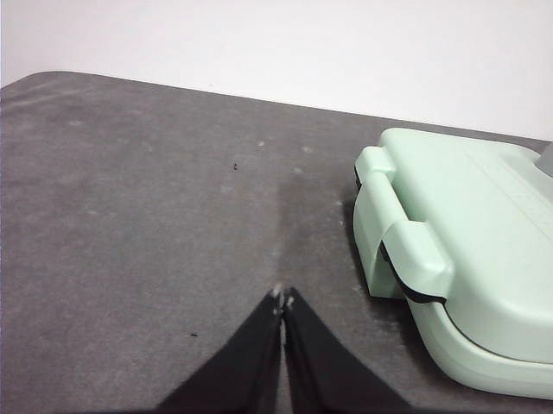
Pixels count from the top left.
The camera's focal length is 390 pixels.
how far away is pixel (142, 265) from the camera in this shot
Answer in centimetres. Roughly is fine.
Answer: By my estimate, pixel (142, 265) is 30 cm from the camera.
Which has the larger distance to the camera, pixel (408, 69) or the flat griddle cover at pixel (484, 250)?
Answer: Of pixel (408, 69) and the flat griddle cover at pixel (484, 250), the one with the larger depth is pixel (408, 69).
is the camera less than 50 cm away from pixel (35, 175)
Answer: yes
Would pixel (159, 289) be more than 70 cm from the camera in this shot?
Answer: no
